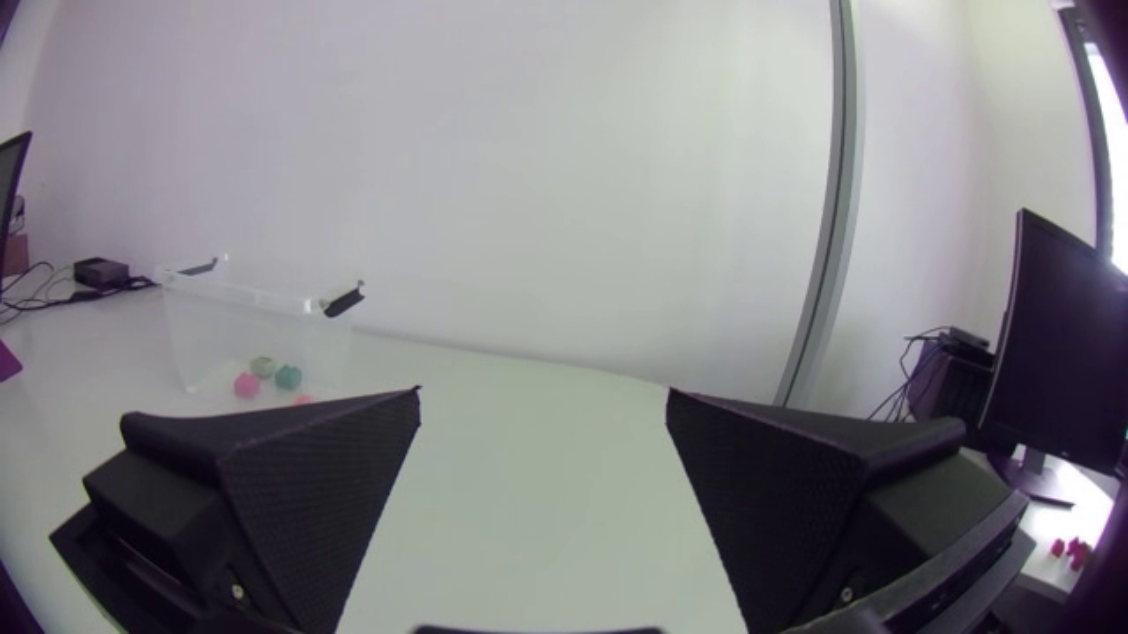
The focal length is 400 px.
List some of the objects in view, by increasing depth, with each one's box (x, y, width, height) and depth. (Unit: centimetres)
1. clear plastic bin: [155, 255, 208, 154]; 37.0 cm
2. red small object: [234, 373, 25, 25]; 42.9 cm

